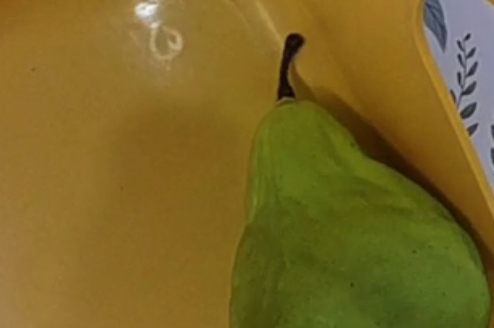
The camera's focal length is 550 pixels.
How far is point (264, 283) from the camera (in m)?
0.12
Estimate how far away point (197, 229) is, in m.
0.16
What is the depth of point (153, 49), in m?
0.15
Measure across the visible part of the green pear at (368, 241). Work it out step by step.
True size: about 5.9 cm
Edges: (247, 222), (478, 259)
Size in the image = sqrt((478 - 247)^2 + (259 - 222)^2) = 234 px
